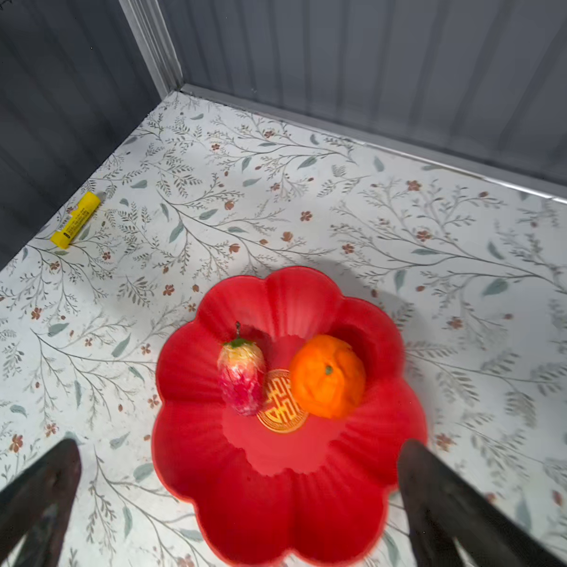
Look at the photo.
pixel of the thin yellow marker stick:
column 75, row 225
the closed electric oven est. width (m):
closed electric oven not found
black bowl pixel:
not in view
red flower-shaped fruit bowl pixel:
column 269, row 515
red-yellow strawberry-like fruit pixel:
column 241, row 376
